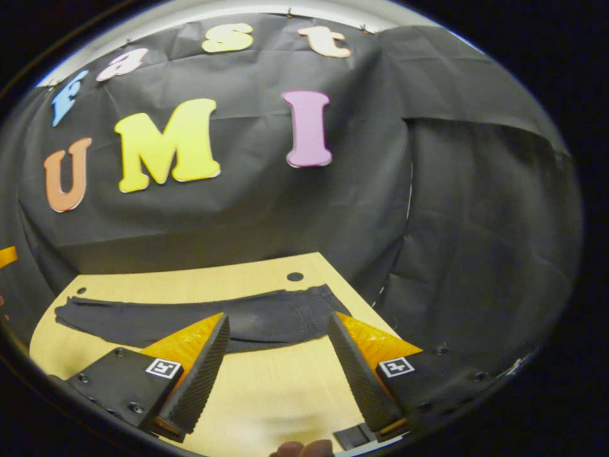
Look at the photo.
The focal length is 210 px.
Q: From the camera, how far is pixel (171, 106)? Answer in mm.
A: about 432 mm
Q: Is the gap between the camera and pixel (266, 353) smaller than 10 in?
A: nope
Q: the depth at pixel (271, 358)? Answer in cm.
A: about 31.5 cm
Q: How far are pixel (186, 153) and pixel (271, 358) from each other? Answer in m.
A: about 0.650 m
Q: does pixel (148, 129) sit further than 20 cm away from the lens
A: yep
